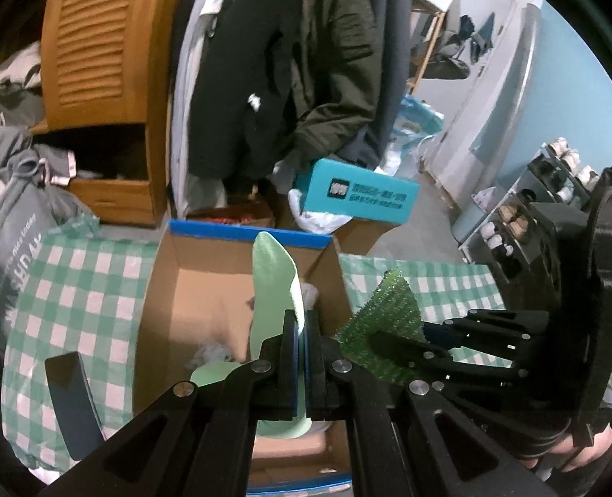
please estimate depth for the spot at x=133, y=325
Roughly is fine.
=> ~29 centimeters
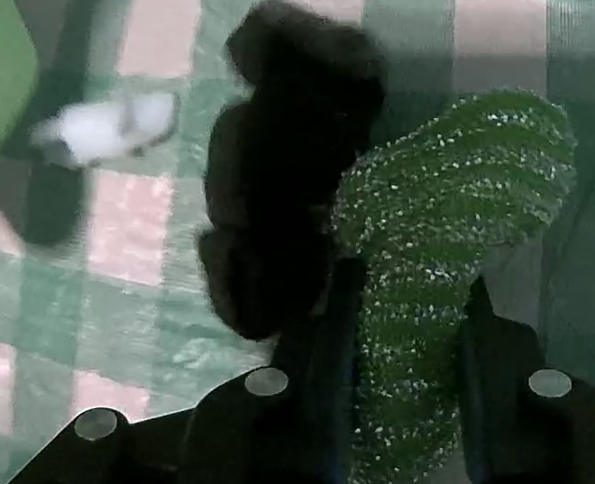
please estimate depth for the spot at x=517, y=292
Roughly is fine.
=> ~15 centimeters
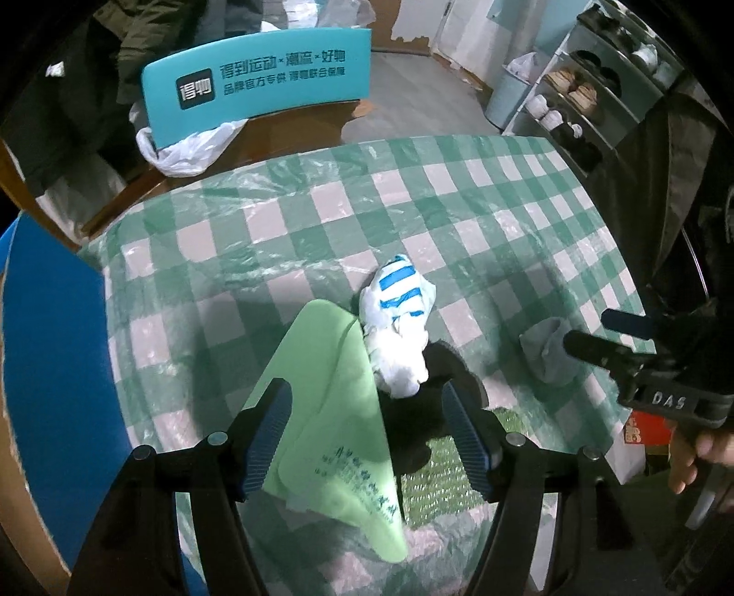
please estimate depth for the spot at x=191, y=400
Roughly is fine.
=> ~15 centimeters
